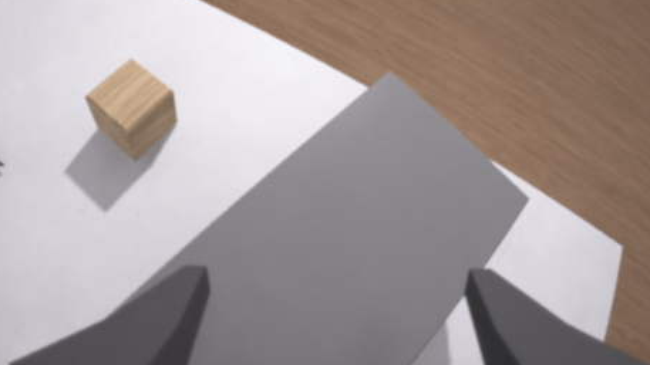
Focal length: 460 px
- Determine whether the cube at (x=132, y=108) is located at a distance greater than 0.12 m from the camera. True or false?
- True.
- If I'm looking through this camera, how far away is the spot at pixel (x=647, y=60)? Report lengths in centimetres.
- Its depth is about 176.1 cm.
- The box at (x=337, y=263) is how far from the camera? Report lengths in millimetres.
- Around 152 mm.
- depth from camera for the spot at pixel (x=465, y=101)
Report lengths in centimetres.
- Somewhere near 136.5 cm.
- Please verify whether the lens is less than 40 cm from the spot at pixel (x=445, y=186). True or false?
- True.
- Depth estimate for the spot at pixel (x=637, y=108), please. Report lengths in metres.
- Close to 1.584 m.
